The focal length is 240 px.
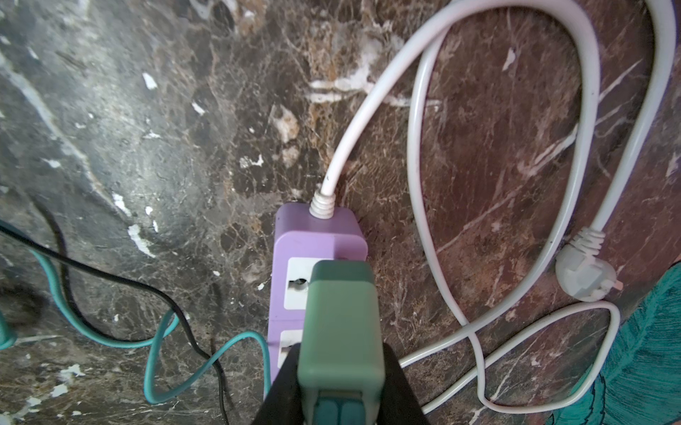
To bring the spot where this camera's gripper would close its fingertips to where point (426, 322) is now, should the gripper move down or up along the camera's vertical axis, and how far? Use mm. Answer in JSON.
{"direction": "down", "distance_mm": 36}

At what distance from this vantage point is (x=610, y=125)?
15.5 cm

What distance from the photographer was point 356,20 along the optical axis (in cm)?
10.7

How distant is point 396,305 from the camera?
195mm

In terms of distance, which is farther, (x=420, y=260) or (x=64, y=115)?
(x=420, y=260)

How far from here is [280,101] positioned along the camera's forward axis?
0.380 feet

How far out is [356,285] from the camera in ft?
0.301

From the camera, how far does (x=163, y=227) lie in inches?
5.24

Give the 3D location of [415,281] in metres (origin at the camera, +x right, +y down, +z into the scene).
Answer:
(0.061, 0.046, 0.187)

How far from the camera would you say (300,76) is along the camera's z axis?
0.371ft

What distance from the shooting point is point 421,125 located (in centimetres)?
13.3

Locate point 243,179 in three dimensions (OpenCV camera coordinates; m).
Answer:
(-0.051, -0.020, 0.129)

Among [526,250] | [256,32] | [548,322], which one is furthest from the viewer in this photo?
[548,322]

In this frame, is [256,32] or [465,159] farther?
[465,159]

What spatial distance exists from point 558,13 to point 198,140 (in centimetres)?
18.3

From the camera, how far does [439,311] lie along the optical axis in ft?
0.684

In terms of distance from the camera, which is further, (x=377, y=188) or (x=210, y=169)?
(x=377, y=188)

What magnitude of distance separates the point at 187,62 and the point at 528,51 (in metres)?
0.168

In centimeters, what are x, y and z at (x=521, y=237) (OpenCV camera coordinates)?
(14.5, 1.4, 18.6)

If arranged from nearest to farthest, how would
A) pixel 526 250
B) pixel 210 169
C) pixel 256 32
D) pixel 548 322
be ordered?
pixel 256 32, pixel 210 169, pixel 526 250, pixel 548 322

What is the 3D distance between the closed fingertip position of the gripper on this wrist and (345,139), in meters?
0.089

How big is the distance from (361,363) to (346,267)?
3.7 centimetres

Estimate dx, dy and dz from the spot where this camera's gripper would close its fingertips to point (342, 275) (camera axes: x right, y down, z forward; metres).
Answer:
(0.002, -0.029, 0.001)

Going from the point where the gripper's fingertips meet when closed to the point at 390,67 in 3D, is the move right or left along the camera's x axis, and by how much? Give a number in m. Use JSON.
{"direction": "right", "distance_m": 0.023}

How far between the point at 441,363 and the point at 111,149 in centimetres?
30.5

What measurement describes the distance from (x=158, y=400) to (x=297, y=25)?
0.232 metres

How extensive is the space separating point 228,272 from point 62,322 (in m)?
0.105
